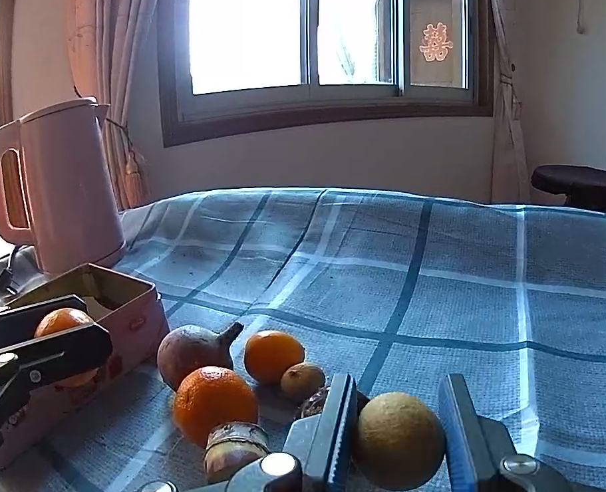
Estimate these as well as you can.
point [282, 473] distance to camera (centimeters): 7.4
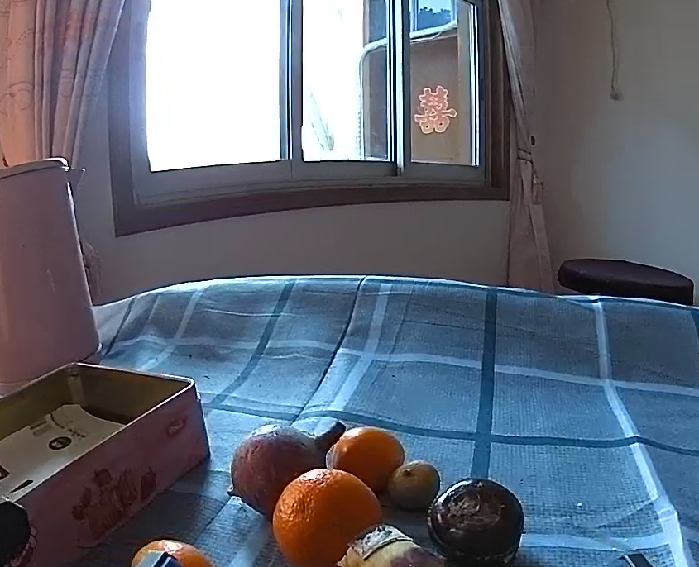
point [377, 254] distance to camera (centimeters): 185.7
